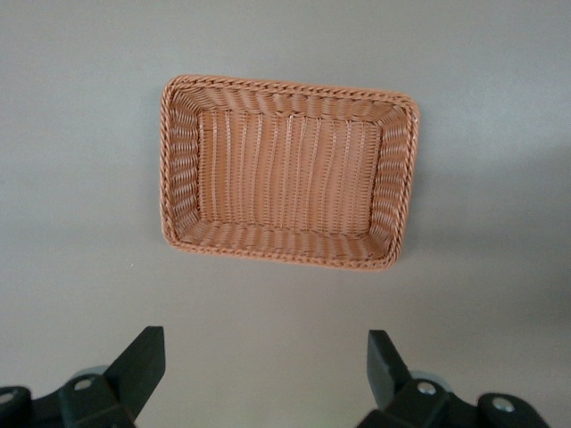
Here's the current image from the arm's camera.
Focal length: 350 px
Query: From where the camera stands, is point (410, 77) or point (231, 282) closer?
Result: Point (410, 77)
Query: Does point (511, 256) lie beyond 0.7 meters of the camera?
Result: Nope
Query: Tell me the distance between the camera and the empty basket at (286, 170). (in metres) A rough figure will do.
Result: 0.52 meters
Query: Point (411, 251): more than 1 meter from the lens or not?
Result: Nope
